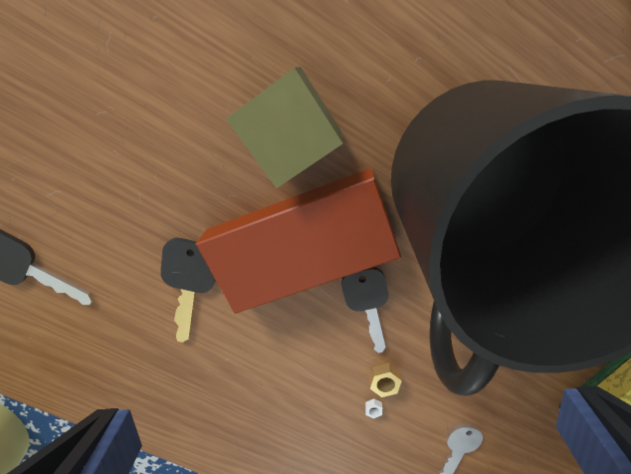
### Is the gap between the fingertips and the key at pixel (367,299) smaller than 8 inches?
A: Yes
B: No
A: Yes

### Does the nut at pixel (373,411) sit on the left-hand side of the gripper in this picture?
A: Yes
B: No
B: No

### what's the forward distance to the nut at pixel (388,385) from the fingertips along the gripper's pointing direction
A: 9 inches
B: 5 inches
B: 5 inches

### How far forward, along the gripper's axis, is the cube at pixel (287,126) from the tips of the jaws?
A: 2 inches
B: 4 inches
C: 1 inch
B: 4 inches

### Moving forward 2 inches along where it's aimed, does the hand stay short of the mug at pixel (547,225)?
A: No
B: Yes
B: Yes

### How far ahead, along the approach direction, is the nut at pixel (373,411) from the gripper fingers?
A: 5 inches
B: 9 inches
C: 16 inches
A: 5 inches

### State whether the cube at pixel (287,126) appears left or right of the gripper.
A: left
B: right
A: left

